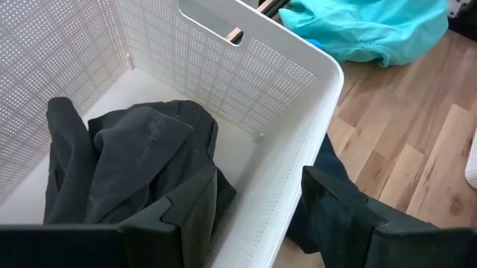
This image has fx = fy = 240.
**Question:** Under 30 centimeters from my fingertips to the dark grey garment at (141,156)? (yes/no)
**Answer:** yes

